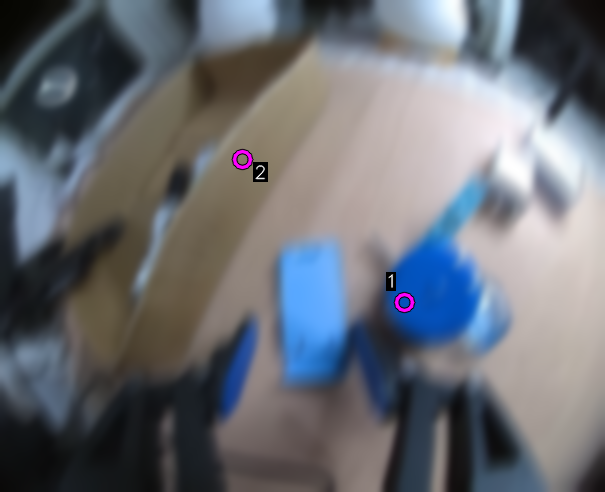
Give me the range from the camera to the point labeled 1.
The distance between the camera and the point labeled 1 comes out to 10.4cm.
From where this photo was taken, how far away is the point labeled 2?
The range from the camera to the point labeled 2 is 11.1cm.
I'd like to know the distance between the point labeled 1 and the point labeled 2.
The distance of the point labeled 1 from the point labeled 2 is about 10.9cm.
